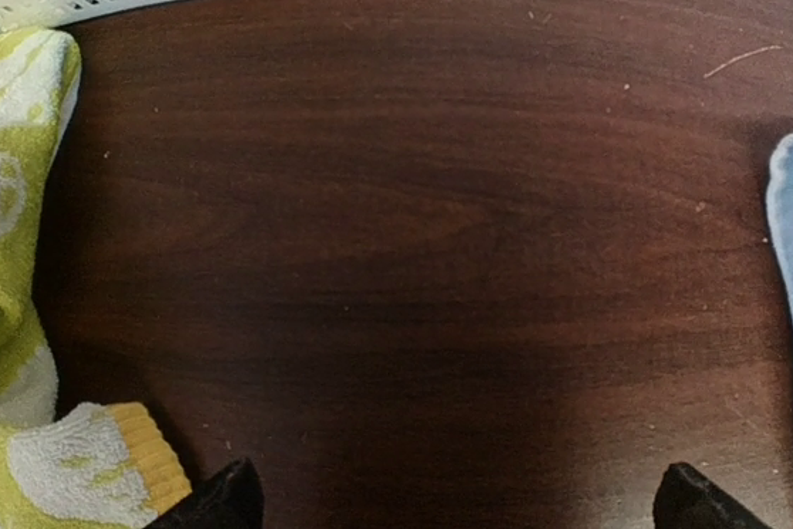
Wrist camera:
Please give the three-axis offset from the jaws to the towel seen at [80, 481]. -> Left: 4.0 inches; down: 0.3 inches; back: 0.3 inches.
